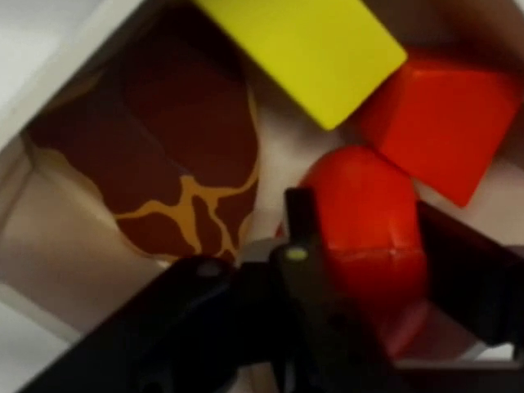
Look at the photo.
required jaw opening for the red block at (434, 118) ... 1.4 in
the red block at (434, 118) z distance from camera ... 6.3 in
